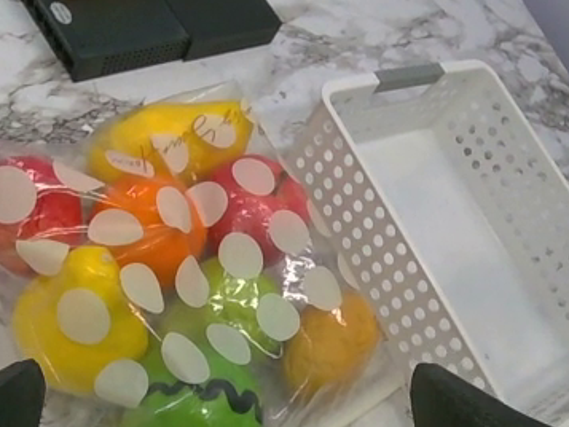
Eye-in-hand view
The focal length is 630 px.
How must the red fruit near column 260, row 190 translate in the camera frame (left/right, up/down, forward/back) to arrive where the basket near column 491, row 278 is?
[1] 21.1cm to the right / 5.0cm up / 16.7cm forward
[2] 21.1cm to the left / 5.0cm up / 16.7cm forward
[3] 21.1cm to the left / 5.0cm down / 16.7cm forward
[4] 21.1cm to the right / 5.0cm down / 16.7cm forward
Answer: 4
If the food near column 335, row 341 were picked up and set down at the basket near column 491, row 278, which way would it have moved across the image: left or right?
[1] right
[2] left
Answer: 1
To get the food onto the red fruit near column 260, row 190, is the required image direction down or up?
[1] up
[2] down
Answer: 1
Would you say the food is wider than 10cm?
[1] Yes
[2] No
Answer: 2
